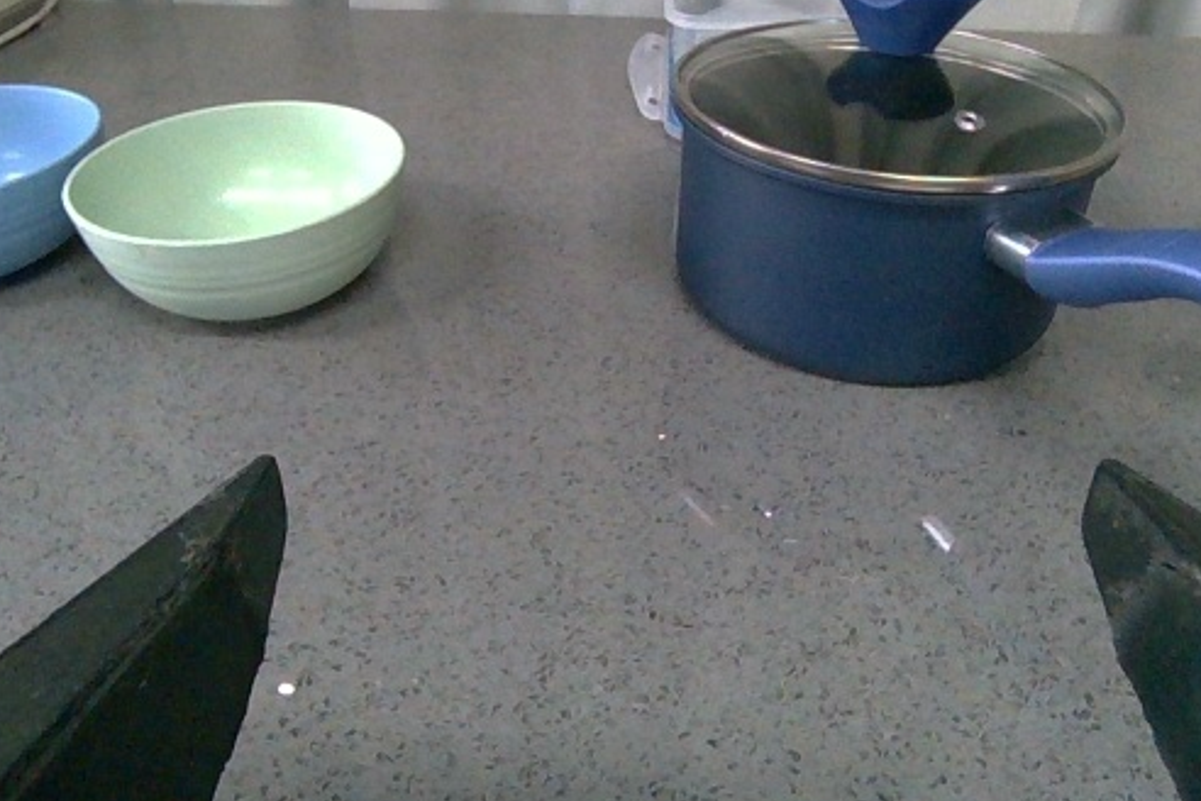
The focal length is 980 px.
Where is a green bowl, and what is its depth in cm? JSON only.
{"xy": [238, 206], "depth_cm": 45.7}
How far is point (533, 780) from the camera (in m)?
0.233
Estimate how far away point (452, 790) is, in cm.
23.1
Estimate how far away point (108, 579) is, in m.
0.079
